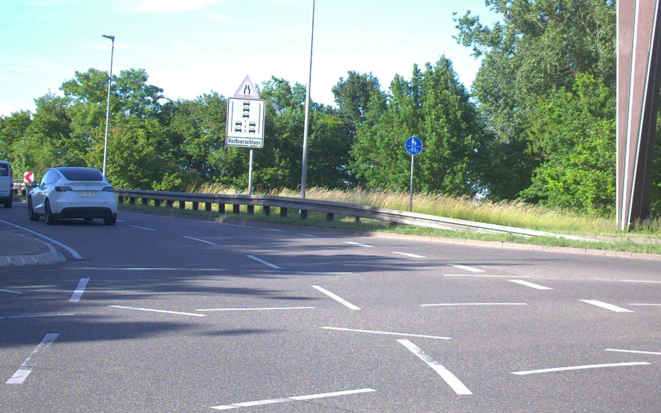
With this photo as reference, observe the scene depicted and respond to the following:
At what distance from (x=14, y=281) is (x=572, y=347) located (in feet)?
27.7

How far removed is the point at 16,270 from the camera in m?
18.9

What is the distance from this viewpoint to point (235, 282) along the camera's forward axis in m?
18.1

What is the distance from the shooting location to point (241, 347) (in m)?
11.5

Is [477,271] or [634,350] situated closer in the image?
[634,350]

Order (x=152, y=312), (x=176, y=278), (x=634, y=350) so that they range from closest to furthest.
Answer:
(x=634, y=350)
(x=152, y=312)
(x=176, y=278)

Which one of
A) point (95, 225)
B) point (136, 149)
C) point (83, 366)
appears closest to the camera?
point (83, 366)

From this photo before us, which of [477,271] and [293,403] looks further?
[477,271]

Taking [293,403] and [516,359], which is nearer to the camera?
[293,403]

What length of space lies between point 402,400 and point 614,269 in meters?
15.0

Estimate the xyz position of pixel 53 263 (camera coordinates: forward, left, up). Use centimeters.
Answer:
(1993, 452, -93)

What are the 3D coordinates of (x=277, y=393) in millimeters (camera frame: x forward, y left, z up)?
(9161, 396, -1393)

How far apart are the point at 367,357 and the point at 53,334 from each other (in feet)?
10.6

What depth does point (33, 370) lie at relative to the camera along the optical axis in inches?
385

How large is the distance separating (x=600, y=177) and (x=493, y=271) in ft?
188

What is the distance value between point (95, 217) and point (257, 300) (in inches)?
733

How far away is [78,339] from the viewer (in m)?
11.9

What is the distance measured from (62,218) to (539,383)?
25831 millimetres

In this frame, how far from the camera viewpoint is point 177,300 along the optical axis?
15.5m

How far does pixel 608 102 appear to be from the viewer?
77.9 metres

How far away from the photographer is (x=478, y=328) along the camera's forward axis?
13.5 meters

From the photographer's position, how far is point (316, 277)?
19.2 m

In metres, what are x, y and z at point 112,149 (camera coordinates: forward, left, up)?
(71.57, 12.79, 3.31)
